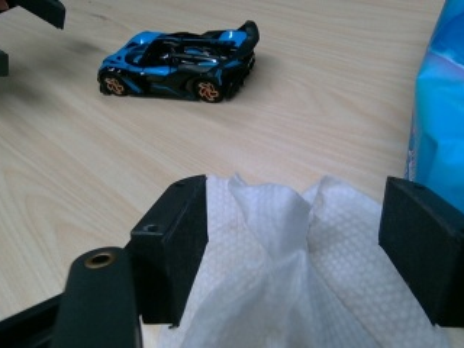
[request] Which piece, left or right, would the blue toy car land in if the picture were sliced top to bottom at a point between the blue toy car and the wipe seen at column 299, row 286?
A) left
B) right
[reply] A)
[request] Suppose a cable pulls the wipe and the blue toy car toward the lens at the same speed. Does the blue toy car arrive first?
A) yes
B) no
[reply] B)
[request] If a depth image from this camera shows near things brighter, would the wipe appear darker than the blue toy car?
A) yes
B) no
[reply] B)
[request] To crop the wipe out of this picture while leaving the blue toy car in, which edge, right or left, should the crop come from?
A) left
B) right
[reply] B)
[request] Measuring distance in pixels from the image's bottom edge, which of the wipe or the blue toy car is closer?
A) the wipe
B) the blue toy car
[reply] A)
